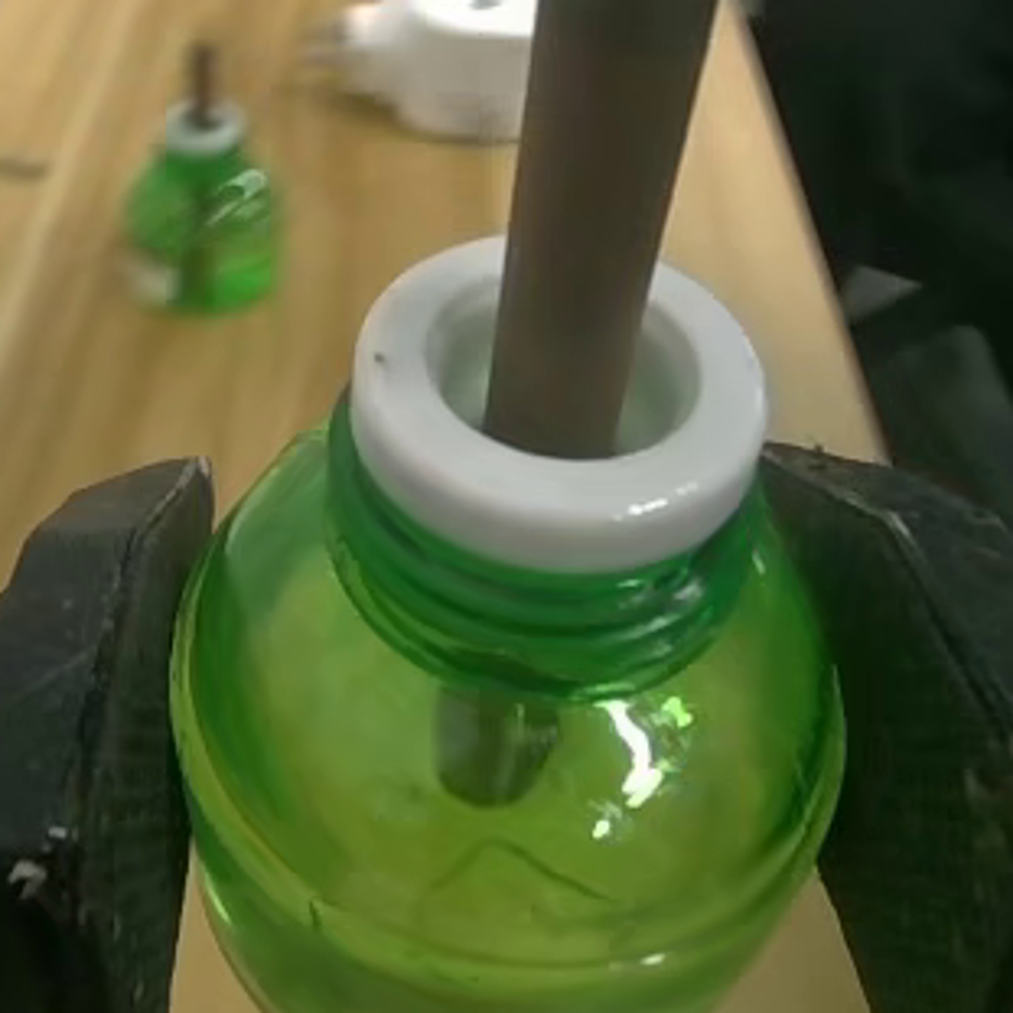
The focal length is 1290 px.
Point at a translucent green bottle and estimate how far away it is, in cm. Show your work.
Location: (428, 607)
Edge pixels: (180, 743), (813, 616)
Apparent size = √((813 - 180)² + (743 - 616)²) = 646 px
Actual size ≈ 3.8 cm
Distance from the camera = focal length × actual size / apparent size = 1290 × 3.8 / 646 = 7.6 cm
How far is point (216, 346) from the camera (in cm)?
34.4
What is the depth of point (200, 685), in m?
0.076
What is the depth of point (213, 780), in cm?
7.4
